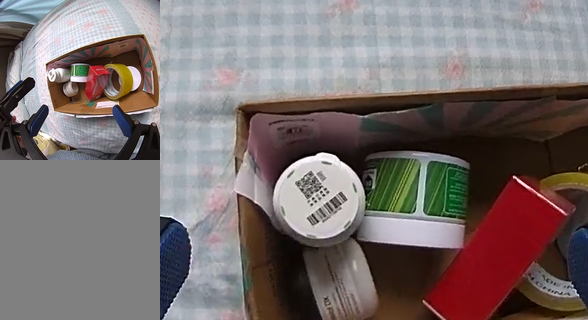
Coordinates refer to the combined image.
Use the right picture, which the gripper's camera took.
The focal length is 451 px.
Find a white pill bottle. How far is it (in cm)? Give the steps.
Location: (319, 200)
Endpoints: (279, 175), (358, 226)
Span in the image = sqrt((358 - 279)**2 + (226 - 175)**2) = 94 px
Actual span ~ 4.4 cm
Distance = focal length * actual span / span in the image = 451 * 4.4 / 94 = 21.1 cm
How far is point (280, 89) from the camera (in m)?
0.322
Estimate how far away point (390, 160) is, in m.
0.263
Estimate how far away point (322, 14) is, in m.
0.344
